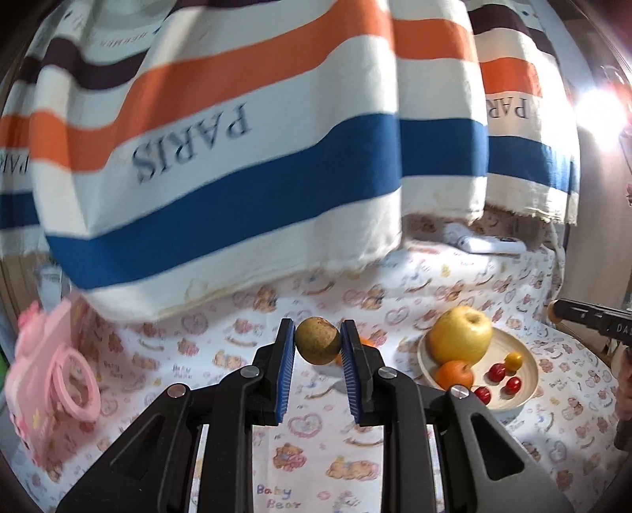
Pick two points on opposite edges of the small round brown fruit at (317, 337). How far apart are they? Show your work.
True size: about 2.4 cm
Opposite edges: (317, 316), (317, 365)
Size in the image = 365 - 316 = 49 px
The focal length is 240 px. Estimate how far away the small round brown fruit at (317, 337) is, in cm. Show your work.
Depth = focal length * true size / size in the image = 240 * 2.4 / 49 = 11.8 cm
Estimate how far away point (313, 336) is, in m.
0.11
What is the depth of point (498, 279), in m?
0.32
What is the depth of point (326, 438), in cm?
19.8
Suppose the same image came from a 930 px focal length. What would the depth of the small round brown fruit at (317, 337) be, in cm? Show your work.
Depth = focal length * true size / size in the image = 930 * 2.4 / 49 = 45.6 cm
